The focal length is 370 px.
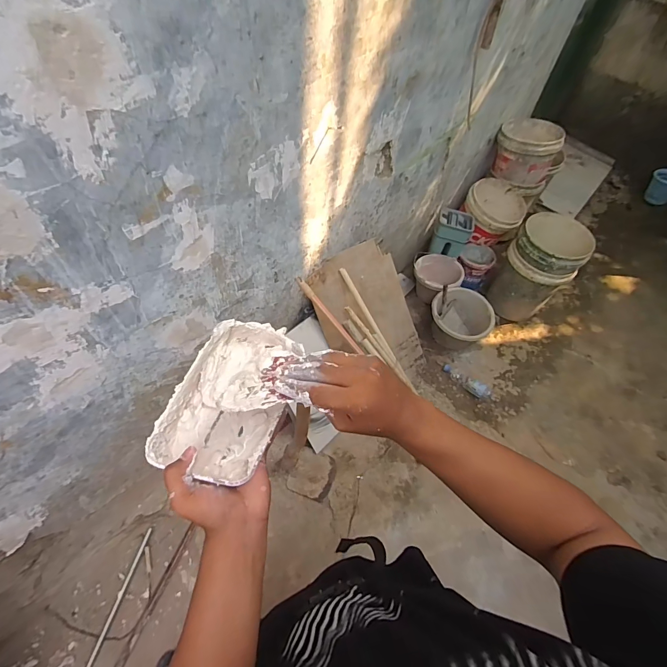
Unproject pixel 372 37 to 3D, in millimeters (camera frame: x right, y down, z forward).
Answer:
(91, -693, 859)

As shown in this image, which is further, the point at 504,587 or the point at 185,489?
the point at 504,587

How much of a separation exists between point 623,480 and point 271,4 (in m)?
2.16

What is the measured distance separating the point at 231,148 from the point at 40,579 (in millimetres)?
1325

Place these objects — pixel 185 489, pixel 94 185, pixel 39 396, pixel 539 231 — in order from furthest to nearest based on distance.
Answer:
pixel 539 231 > pixel 39 396 > pixel 94 185 > pixel 185 489

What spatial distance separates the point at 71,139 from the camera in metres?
0.51

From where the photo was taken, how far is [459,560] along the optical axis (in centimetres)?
136.1

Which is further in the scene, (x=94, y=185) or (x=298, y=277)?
(x=298, y=277)

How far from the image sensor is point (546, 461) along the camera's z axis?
1.67 m

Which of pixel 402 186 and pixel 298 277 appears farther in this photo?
pixel 402 186

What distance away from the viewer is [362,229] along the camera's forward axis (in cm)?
143.5

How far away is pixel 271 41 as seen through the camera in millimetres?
660

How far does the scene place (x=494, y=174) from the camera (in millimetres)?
2233

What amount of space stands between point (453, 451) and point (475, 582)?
128.1 cm

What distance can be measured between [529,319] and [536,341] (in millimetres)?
145

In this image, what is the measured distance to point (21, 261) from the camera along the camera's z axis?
0.55 m

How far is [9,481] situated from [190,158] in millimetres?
757

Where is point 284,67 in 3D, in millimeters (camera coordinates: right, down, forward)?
(-96, -516, 713)

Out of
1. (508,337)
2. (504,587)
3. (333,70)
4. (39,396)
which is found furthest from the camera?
(508,337)

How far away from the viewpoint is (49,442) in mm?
790

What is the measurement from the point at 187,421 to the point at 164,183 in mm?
465

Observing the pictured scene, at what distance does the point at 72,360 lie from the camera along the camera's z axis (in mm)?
716

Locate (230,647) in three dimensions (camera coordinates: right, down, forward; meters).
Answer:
(-0.096, 0.293, 0.343)
